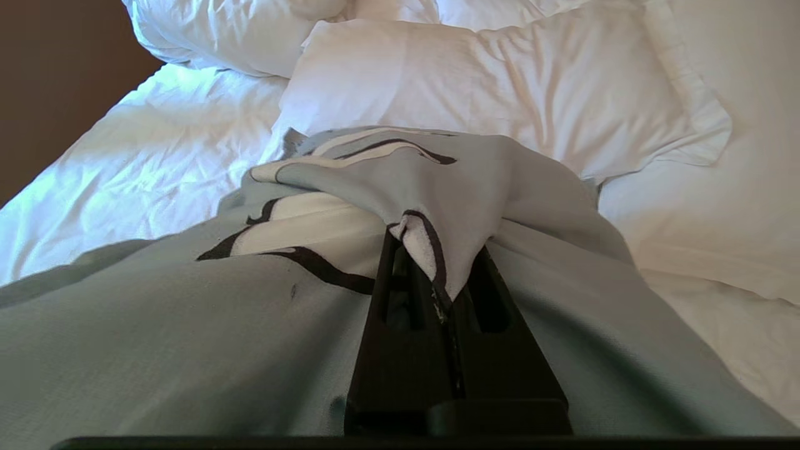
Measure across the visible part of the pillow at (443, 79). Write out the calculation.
Actual span ~ 67.8 cm
Edge pixels: (296, 69), (680, 97)
Span in pixels = sqrt((680 - 296)**2 + (97 - 69)**2) = 385 px
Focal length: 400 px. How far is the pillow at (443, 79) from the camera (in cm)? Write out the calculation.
Depth = focal length * actual span / span in pixels = 400 * 67.8 / 385 = 70.4 cm
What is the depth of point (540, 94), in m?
0.682
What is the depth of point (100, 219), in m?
0.725
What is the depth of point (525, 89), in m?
0.686
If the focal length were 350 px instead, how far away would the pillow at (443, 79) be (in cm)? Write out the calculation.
Depth = focal length * actual span / span in pixels = 350 * 67.8 / 385 = 61.6 cm
